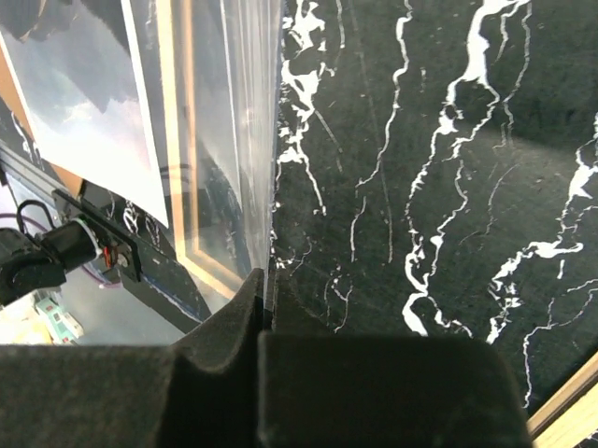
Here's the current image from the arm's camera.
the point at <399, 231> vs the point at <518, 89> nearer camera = The point at <518, 89>.
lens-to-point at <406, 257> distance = 10.3 inches.
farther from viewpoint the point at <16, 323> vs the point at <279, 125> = The point at <16, 323>.
